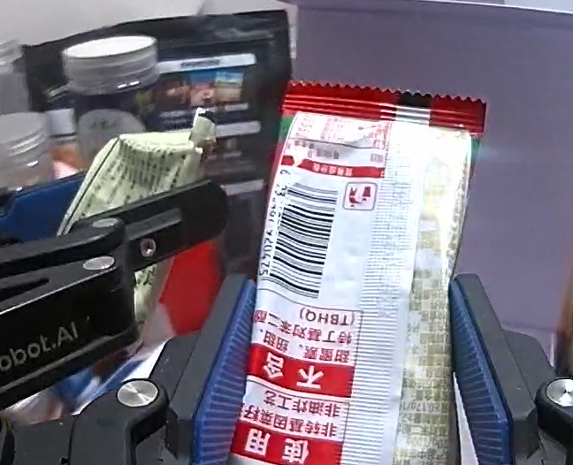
Prompt: quick q: the spot at [232, 129] farther from cam than the spot at [362, 344]?
Options: Yes | No
Response: Yes

Prompt: How far away from the viewer does the spot at [199, 111] sit?
Options: 24.8 inches | 16.4 inches | 37.4 inches
Response: 16.4 inches

Prompt: What's the depth of the spot at [380, 186] in this frame?
Options: 1.2 inches | 2.5 inches | 5.2 inches | 10.9 inches
Response: 5.2 inches

Prompt: farther from camera: the spot at [498, 400] or the spot at [109, 301]?
Options: the spot at [109, 301] | the spot at [498, 400]
Response: the spot at [109, 301]

Prompt: please estimate depth for the spot at [50, 286]
Options: 8.1 inches | 3.9 inches
Response: 3.9 inches

